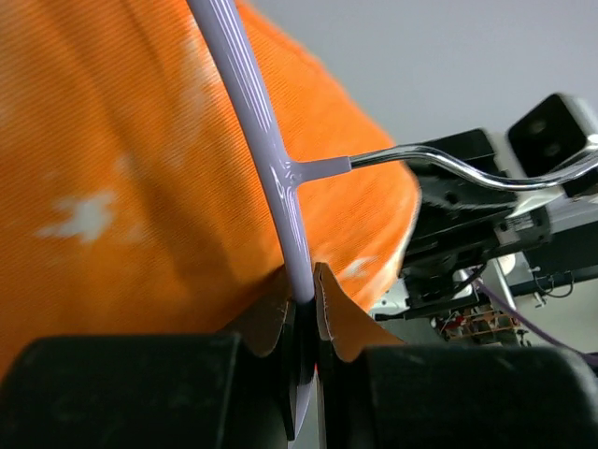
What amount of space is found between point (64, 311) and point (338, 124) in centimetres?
11.2

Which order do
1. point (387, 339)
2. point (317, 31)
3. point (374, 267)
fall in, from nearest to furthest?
1. point (387, 339)
2. point (374, 267)
3. point (317, 31)

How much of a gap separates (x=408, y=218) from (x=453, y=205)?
0.054 m

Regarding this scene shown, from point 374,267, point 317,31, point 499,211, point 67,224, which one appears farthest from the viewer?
point 317,31

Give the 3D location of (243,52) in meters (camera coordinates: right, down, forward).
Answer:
(-0.014, -0.039, 0.083)

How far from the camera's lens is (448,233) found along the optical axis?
0.746 ft

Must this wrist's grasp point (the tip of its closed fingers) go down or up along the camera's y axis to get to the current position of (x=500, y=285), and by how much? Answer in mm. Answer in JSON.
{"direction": "down", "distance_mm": 141}

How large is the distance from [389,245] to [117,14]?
0.125m

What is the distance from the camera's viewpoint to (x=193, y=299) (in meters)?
0.123

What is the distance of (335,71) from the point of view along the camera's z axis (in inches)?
24.15

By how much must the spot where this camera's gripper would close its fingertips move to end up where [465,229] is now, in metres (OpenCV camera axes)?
(0.101, -0.016, 0.080)

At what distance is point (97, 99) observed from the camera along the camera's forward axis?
0.094 meters

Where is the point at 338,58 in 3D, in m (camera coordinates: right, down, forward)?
(0.058, -0.275, 0.600)

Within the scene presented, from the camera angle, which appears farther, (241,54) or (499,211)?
(499,211)

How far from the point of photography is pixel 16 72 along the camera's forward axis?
0.086 m

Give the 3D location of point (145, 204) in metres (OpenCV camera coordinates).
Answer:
(-0.047, -0.006, 0.108)

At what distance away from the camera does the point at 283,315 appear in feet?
0.307

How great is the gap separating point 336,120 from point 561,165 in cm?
15.8

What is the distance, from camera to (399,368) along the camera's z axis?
1.39 inches

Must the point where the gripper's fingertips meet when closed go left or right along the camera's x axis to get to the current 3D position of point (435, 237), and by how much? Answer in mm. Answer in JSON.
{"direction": "right", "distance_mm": 81}

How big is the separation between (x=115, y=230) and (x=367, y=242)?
0.311ft

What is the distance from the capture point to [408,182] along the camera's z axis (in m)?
0.166

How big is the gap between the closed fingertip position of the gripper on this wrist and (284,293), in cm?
4.1

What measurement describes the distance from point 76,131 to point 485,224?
8.53 inches

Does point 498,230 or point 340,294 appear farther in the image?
point 498,230

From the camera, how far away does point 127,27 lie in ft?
0.303

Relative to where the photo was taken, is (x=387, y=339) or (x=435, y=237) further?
(x=435, y=237)
